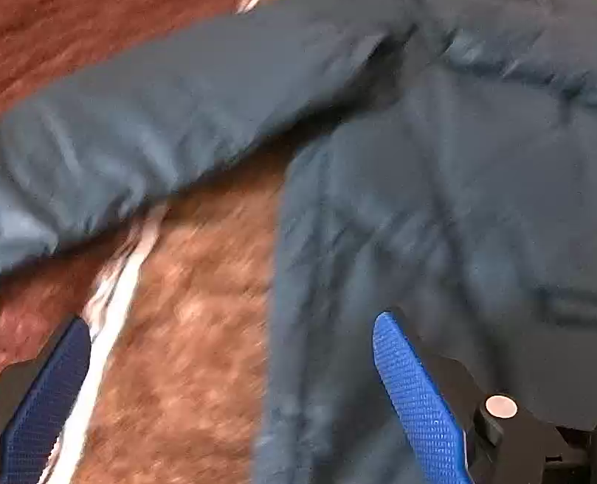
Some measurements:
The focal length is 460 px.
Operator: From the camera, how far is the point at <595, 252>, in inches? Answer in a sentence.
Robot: The camera is separated from the point at <595, 252> by 7.6 in.
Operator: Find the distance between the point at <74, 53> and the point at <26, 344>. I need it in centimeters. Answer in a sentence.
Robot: distance from the point at <74, 53> to the point at <26, 344> is roughly 29.2 cm
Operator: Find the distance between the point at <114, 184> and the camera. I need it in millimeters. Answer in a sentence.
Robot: The camera sees the point at <114, 184> at a depth of 230 mm.
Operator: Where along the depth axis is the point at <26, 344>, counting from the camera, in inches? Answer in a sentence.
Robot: The depth of the point at <26, 344> is 7.6 in.
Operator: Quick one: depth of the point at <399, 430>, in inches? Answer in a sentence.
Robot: The point at <399, 430> sits 5.6 in from the camera.
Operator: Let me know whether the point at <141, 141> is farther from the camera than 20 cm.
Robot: yes
